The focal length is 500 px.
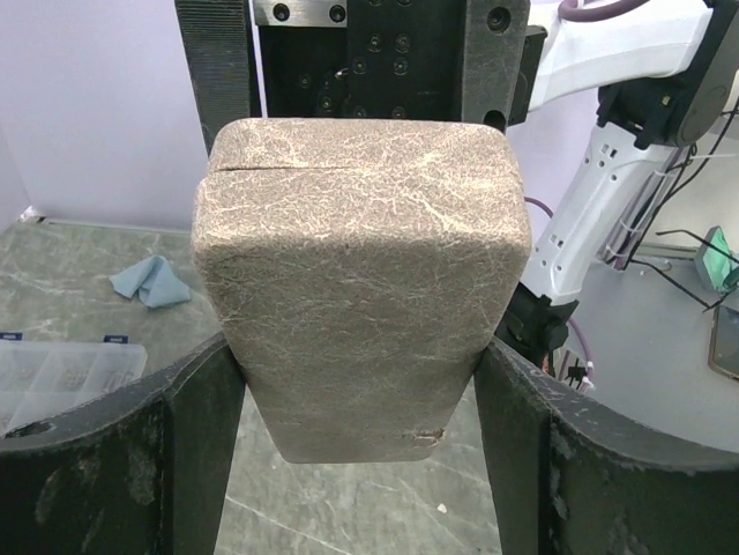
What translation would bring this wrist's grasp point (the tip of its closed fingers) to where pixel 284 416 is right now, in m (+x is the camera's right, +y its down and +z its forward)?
(-0.024, 0.024, 0.002)

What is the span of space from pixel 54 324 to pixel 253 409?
11.39 inches

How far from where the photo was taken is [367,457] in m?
0.19

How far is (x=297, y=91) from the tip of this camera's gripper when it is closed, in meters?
0.11

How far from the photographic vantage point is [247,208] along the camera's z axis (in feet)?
0.29

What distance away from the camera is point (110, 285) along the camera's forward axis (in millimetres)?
705

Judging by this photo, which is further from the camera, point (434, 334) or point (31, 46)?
point (31, 46)

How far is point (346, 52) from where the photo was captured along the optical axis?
187 mm

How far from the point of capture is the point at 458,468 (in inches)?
21.67

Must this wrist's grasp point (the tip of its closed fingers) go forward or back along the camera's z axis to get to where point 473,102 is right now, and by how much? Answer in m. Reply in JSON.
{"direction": "forward", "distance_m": 0.019}

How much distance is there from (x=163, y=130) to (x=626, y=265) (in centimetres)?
79.7

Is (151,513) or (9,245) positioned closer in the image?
(151,513)

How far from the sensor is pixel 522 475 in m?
0.09

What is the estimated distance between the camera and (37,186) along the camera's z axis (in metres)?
0.81

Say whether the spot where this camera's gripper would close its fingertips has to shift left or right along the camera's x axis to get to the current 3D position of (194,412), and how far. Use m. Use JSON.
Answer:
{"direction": "left", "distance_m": 0.033}

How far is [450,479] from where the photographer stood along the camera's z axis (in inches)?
21.26

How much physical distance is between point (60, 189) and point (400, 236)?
89.7 cm

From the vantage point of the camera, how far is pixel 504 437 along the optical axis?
4.21 inches

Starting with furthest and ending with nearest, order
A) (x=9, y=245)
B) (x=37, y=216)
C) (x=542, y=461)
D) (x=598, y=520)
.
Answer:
(x=37, y=216) > (x=9, y=245) > (x=542, y=461) > (x=598, y=520)

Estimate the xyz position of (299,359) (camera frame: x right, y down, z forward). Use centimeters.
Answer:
(-1.7, 2.0, 12.1)

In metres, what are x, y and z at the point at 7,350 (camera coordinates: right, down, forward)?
(-0.398, 0.081, 0.553)

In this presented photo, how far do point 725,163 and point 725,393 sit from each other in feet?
1.34

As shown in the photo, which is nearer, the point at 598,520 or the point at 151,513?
the point at 598,520

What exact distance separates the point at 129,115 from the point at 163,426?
77.0 cm

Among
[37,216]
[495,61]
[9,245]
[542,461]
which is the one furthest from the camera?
[37,216]

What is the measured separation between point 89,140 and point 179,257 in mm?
223

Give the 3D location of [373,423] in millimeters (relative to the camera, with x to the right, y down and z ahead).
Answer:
(1, 47, 159)
